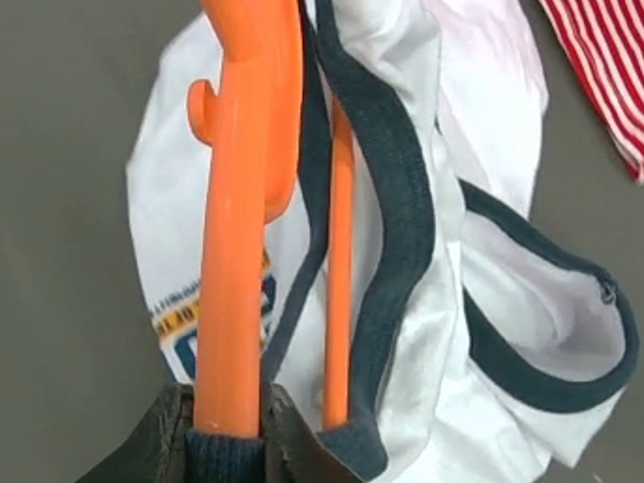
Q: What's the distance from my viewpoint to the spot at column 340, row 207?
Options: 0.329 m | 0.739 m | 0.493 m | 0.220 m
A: 0.220 m
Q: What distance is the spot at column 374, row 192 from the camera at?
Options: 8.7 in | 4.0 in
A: 8.7 in
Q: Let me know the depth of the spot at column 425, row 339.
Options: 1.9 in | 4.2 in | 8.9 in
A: 8.9 in
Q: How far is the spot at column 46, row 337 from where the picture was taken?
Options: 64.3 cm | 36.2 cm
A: 36.2 cm
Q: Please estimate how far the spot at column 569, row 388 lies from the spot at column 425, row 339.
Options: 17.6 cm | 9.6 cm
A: 9.6 cm
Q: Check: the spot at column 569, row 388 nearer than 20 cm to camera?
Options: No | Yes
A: No
